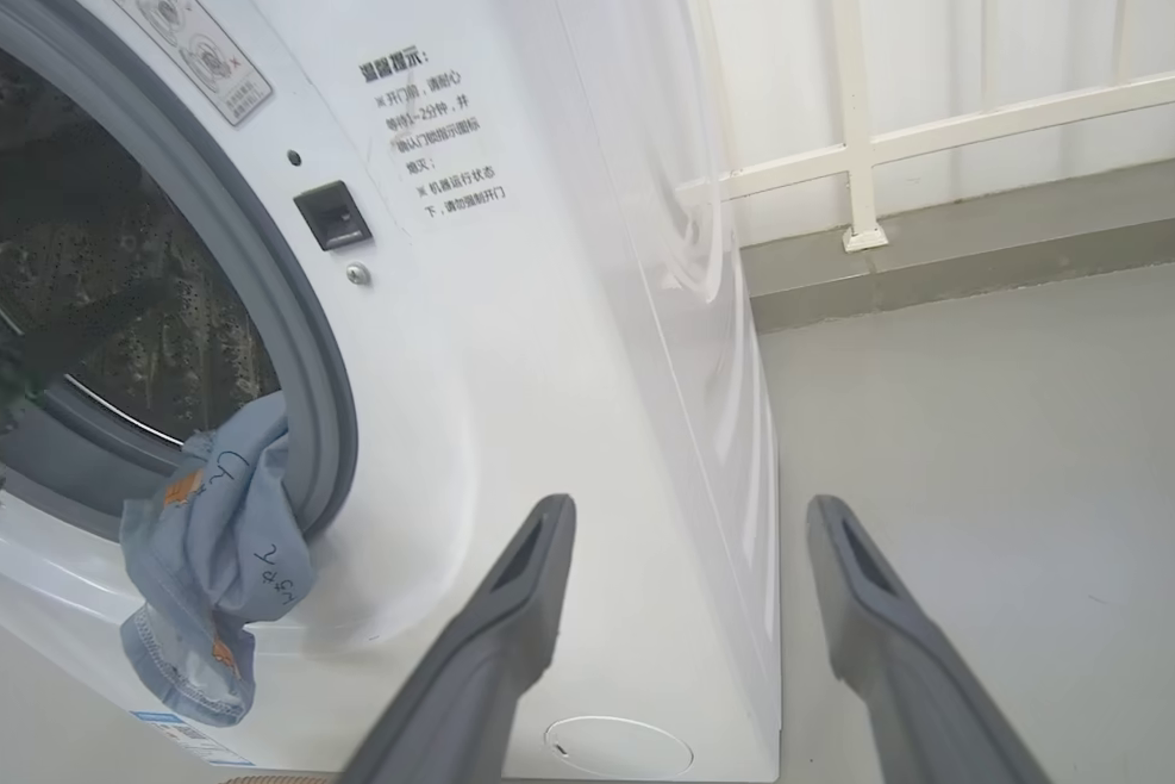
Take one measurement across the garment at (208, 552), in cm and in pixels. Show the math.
Actual span: about 15.9 cm
Endpoints: (189, 440), (237, 722)
Span in the image = sqrt((237 - 189)^2 + (722 - 440)^2) = 286 px
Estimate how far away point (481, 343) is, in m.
0.205
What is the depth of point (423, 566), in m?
0.310
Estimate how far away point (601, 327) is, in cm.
19.5
